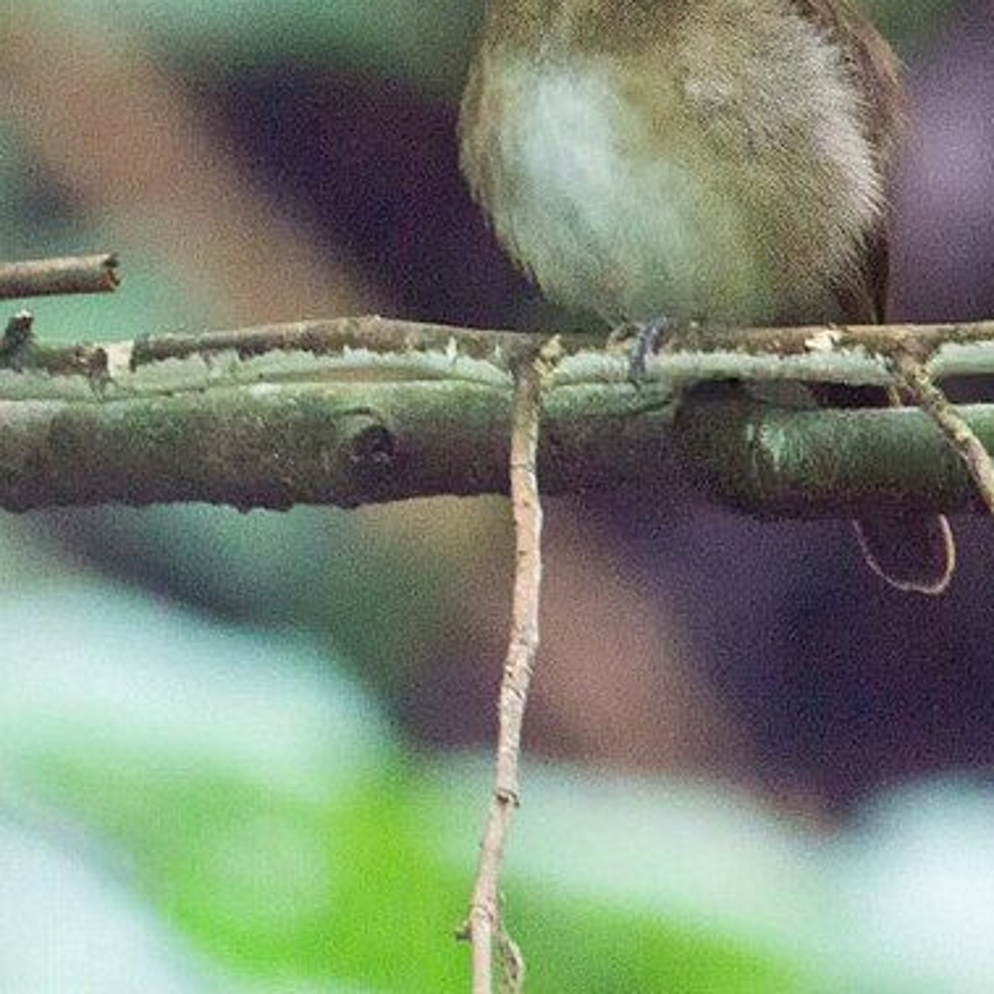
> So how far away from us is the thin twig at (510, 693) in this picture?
62.3 cm
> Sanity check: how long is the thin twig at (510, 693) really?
8.2 cm
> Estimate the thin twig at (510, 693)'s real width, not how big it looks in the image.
0.3 cm
